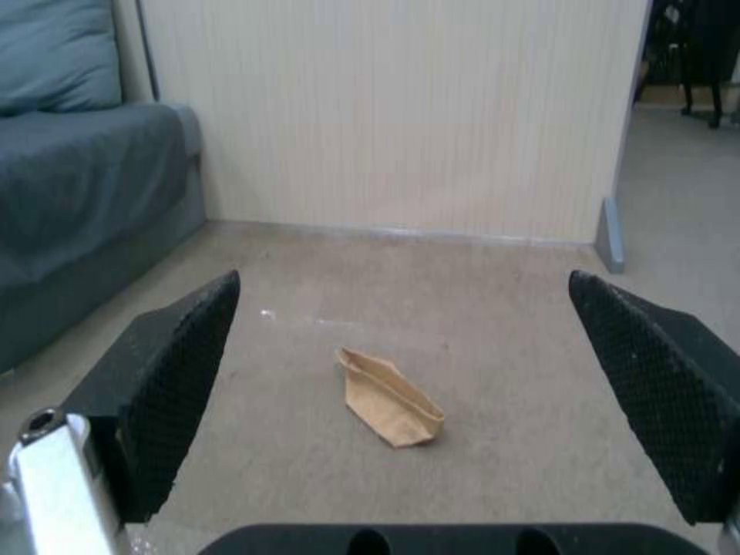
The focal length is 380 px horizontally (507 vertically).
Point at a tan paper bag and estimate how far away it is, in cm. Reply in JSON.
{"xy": [405, 417], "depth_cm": 56.4}
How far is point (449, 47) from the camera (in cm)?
94.8
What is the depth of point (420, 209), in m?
1.12
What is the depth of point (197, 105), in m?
1.15
